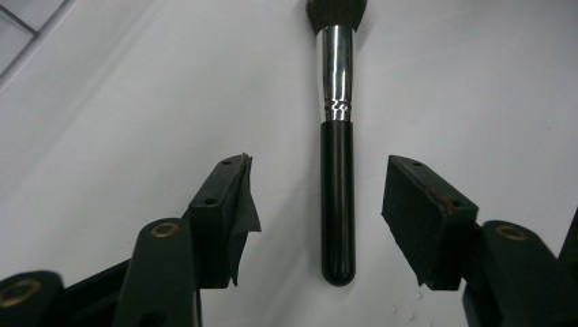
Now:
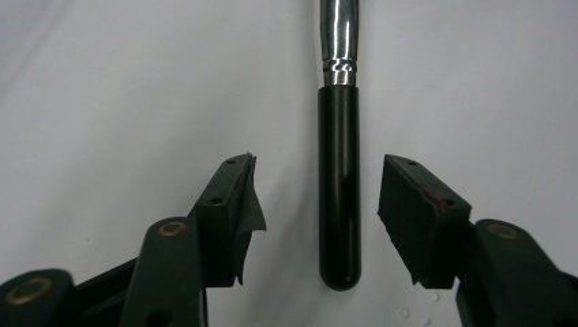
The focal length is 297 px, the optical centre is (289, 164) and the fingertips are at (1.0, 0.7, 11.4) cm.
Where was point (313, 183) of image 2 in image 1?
[316, 198]
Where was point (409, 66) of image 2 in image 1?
[393, 105]
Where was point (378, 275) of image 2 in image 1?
[369, 275]
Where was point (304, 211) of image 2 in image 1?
[308, 221]
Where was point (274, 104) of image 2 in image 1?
[284, 134]
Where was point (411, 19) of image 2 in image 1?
[394, 69]
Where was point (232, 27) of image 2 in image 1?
[251, 73]
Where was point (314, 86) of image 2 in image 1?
[317, 121]
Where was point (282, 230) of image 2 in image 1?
[287, 237]
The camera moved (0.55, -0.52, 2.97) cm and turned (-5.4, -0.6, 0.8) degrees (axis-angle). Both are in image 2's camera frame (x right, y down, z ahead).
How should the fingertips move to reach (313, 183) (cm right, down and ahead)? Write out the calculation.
Same point in image 1: (316, 198)
Lens distortion: small
With the camera's turn undone = (316, 198) rotated by (5.4, 0.6, -0.8) degrees = (319, 169)
Parallax in y = 169 - 183 = -14 px
Pixels from centre = 169 - 164 = 5 px
Depth = (focal length × move down - pixels from centre × move ahead) / parallax = (297 × (-0.52) - 5 × 2.97) / (-14) = (-154.44 - 14.85) / (-14) = -169.29 / (-14) = 12.1 cm
Right of the camera = (x - centre x) × depth / focal length = (313 - 289) × 12.1 / 297 = 1.0 cm
Down from the camera = (y - centre y) × depth / focal length = (183 - 164) × 12.1 / 297 = 0.8 cm
Offset = (right, down, depth) - fingertips = (1.0, 0.8, 12.1) - (1.0, 0.7, 11.4) = (0.0, 0.1, 0.7) cm
Between the fingers? maybe
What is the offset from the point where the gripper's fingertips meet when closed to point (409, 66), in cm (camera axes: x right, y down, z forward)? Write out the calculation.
Same point in image 1: (393, 105)
Lens distortion: small, but the parallax is too slight for a reliable depth
Depth ≈ 13.4 cm
Right of the camera = (x - centre x) × depth / focal length = (409 - 289) × 13.4 / 297 = 5.4 cm
Down from the camera = (y - centre y) × depth / focal length = (66 - 164) × 13.4 / 297 = -4.4 cm
Offset = (right, down, depth) - fingertips = (5.4, -4.4, 13.4) - (1.0, 0.7, 11.4) = (4.4, -5.1, 2.0) cm
Between the fingers? no
